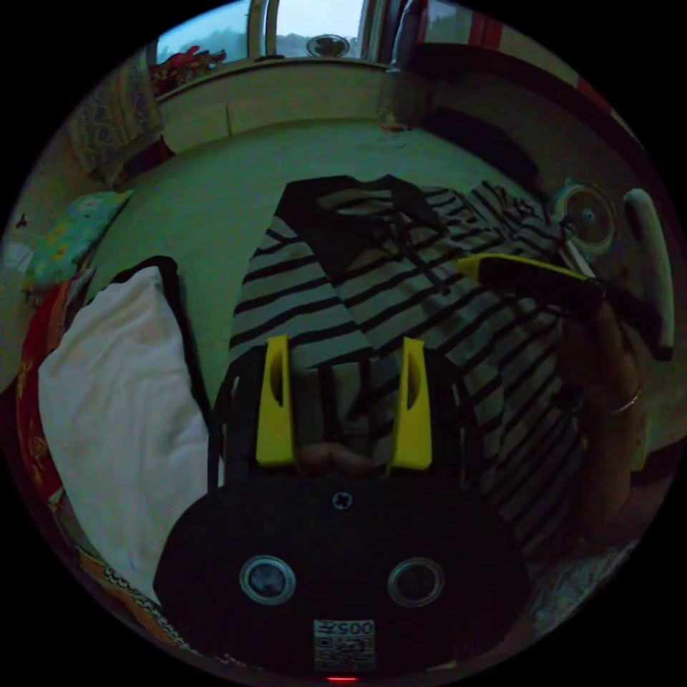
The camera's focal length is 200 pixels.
> What distance is there between pixel (221, 187) and pixel (182, 335)?
[A] 530 millimetres [B] 112 millimetres [C] 243 millimetres
[A] 530 millimetres
> Looking at this photo, is pixel (393, 178) or pixel (422, 292) farther from where the picture was taken?
[A] pixel (393, 178) [B] pixel (422, 292)
[A] pixel (393, 178)
> How much deeper does pixel (251, 199) sit in the image than pixel (202, 260)?
[A] 77 millimetres [B] 37 millimetres
[A] 77 millimetres
> Please report the distance between the lens and pixel (192, 355).
[A] 249 millimetres [B] 170 millimetres [C] 116 millimetres
[A] 249 millimetres
